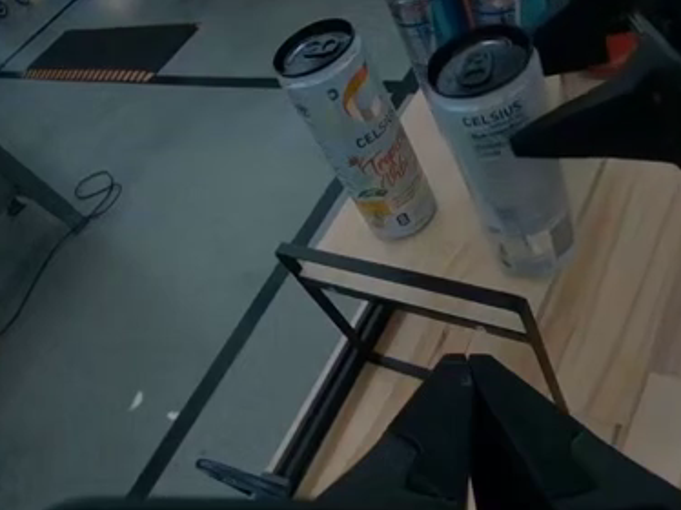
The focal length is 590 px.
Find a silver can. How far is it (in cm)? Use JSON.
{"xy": [337, 95], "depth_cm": 34.8}
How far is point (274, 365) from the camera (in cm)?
170.1
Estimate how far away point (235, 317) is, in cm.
186.9
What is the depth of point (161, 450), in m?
1.664
